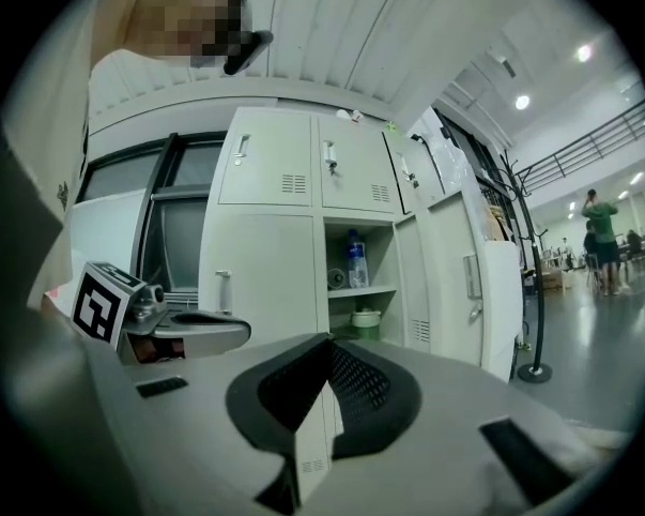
Distance of the small dark roll at <335, 278> from the lens in cm? Number only.
=> 64.7
I'm wondering how far the small dark roll at <335, 278> is from the green lidded container at <366, 320>. Report lengths in cm. Number only.
=> 23.4
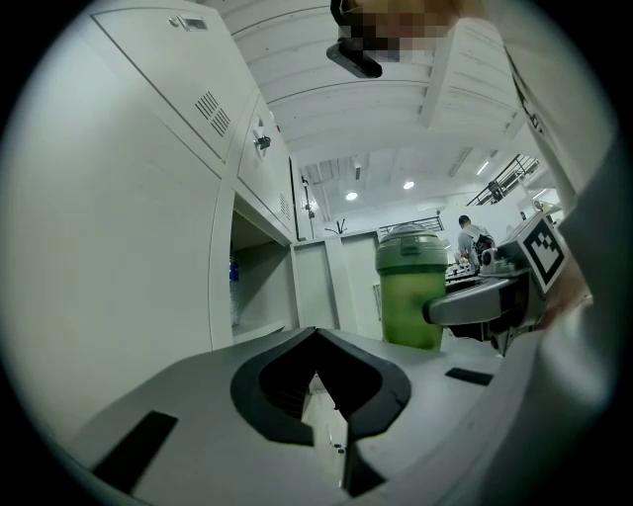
Distance of the point at <195, 333> from the lens in cm? Number only.
=> 9.7
I'm wondering how far the point at <417, 313> is from the bottle at <408, 286>. Report lengths in cm. Number only.
=> 3.0
